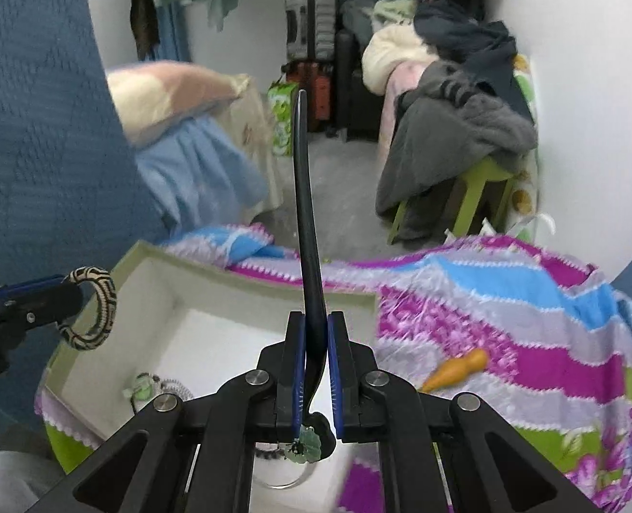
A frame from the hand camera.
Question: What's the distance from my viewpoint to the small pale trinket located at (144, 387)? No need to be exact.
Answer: The camera is 263 mm from the small pale trinket located at (144, 387).

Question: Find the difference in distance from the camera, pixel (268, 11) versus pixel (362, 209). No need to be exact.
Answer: Pixel (268, 11) sits 371 mm further back.

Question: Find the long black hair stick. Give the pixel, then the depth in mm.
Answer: (308, 231), 132 mm

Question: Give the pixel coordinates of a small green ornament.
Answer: (308, 445)

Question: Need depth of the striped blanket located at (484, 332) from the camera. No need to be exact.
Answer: 307 mm.

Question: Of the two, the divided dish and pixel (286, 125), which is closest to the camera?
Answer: This photo doesn't show any divided dish.

